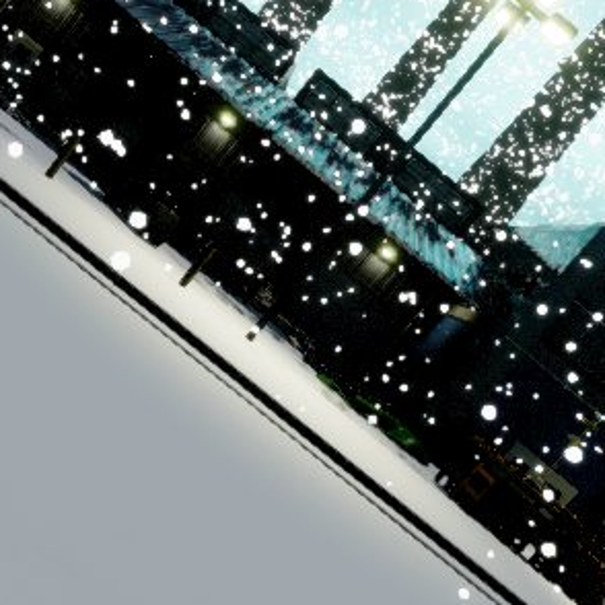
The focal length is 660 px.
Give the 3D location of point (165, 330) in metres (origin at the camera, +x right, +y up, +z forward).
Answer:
(-2.30, -0.46, 10.60)

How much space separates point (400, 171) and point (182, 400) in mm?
27842

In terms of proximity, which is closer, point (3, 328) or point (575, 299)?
point (3, 328)

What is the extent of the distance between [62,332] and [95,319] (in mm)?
1401

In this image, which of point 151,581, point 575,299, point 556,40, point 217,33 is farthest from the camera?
point 217,33

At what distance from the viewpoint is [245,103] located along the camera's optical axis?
81.5ft

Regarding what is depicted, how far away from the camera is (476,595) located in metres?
11.0

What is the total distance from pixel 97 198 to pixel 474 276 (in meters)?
15.8

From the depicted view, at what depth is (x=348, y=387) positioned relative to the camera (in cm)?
2342

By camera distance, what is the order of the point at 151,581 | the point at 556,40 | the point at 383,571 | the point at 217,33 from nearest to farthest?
the point at 151,581, the point at 383,571, the point at 556,40, the point at 217,33

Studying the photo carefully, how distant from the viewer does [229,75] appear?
26.3 metres

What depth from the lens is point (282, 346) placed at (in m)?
22.3

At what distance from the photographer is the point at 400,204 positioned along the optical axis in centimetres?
2922

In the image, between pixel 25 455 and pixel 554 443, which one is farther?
pixel 554 443

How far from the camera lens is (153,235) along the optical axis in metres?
19.5

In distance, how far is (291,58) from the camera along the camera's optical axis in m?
33.0

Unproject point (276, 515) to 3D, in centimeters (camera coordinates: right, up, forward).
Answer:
(-31, -225, 694)

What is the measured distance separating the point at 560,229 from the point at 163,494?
2540 centimetres

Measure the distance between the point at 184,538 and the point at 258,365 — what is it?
849cm

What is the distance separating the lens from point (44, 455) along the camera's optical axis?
14.1ft

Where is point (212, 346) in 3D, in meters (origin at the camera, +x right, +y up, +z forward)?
(-1.58, -0.76, 11.08)

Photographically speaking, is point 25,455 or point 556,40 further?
point 556,40

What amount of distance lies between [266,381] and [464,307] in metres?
19.8
